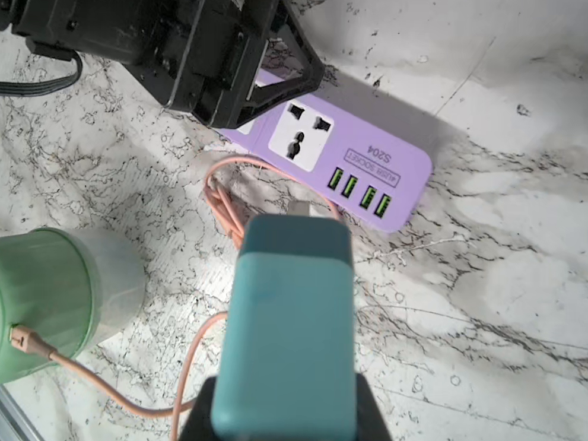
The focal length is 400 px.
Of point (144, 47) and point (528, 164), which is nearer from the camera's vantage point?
point (144, 47)

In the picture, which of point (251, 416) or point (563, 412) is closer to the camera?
point (251, 416)

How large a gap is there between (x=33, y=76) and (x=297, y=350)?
41.2 cm

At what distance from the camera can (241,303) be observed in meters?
0.08

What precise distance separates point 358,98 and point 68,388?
34.0cm

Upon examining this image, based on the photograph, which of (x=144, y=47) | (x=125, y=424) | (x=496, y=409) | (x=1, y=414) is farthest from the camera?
(x=1, y=414)

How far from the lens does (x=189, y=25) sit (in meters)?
0.16

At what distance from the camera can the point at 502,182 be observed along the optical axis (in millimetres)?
240

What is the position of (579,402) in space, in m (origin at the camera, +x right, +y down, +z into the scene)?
(0.157, 0.092, 0.235)

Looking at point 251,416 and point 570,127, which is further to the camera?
point 570,127

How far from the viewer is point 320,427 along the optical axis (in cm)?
6.9

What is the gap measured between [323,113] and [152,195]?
16.1 centimetres

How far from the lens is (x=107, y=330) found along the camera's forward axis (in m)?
0.30

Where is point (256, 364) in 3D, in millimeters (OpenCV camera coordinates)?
(-7, 23, 73)

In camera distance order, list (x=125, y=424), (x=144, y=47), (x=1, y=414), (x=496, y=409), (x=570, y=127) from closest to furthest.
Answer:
(x=144, y=47) < (x=570, y=127) < (x=496, y=409) < (x=125, y=424) < (x=1, y=414)

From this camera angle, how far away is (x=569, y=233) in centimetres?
23.1

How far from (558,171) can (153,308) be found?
0.976ft

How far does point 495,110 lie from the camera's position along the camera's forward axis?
9.39 inches

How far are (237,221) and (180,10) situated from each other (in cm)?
15.5

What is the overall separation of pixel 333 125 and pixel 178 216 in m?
0.15

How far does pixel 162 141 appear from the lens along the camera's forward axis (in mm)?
319

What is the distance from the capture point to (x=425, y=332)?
0.26 metres

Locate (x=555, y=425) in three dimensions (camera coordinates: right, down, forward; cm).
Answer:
(14.5, 10.5, 24.0)
